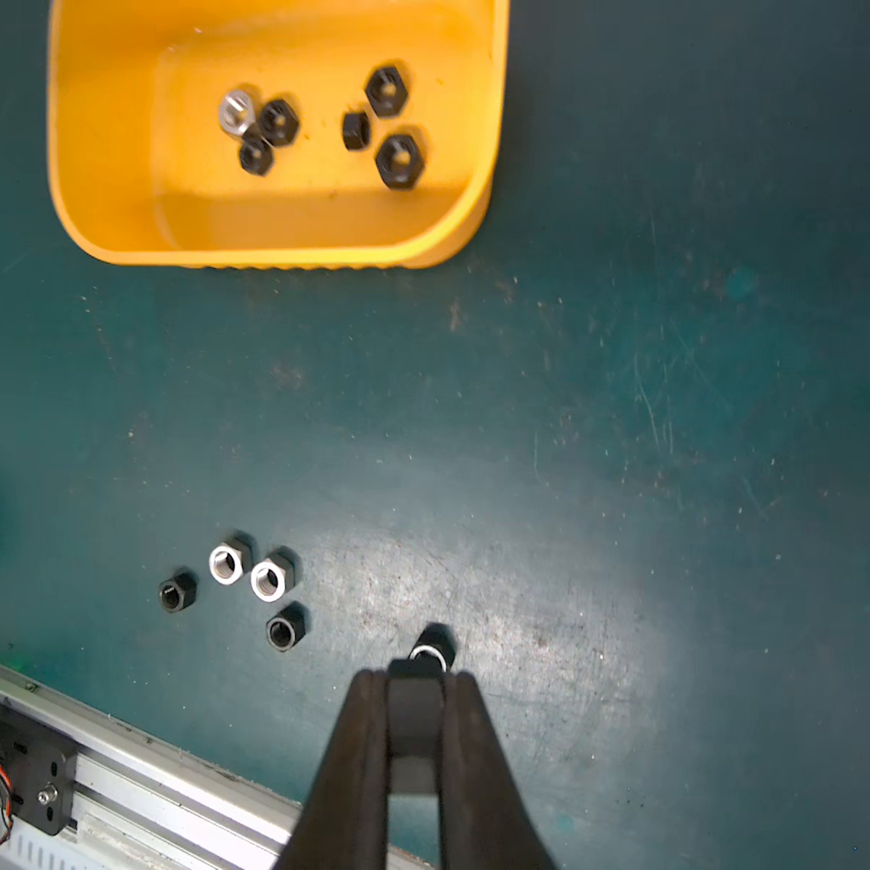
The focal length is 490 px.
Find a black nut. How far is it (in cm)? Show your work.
Position in the image: (399, 161)
Edge pixels: (387, 137), (412, 187)
Size in the image = √((412 - 387)² + (187 - 137)²) = 56 px
Real size ≈ 2.9 cm
Depth = focal length × real size / size in the image = 490 × 2.9 / 56 = 25.4 cm
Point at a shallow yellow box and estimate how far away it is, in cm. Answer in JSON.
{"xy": [158, 201], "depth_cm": 32.1}
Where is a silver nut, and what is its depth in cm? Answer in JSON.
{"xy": [274, 575], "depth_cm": 31.8}
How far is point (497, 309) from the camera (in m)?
0.27
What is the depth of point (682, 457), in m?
0.25
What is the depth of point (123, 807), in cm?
36.2
